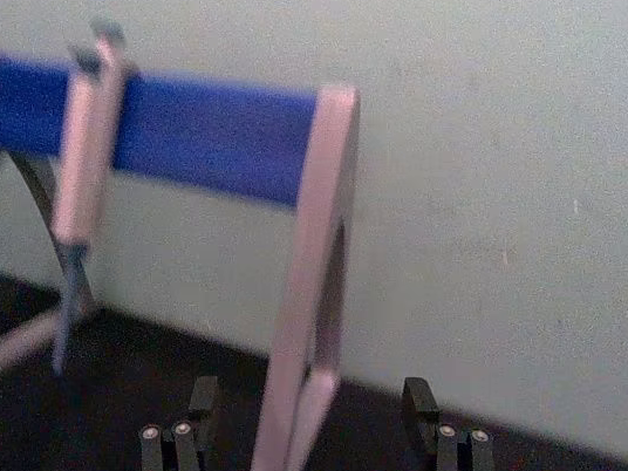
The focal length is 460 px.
Operator: How far off is the spot at (214, 163) from whoever took this picture? [centimetres]
Robot: about 28.6 cm
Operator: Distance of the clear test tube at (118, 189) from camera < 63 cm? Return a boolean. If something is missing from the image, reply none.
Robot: none
Operator: If I'm looking through this camera, how far away is the spot at (314, 176)? [centimetres]
Robot: about 26.4 cm
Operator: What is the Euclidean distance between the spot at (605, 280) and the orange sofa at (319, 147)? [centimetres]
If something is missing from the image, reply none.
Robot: none
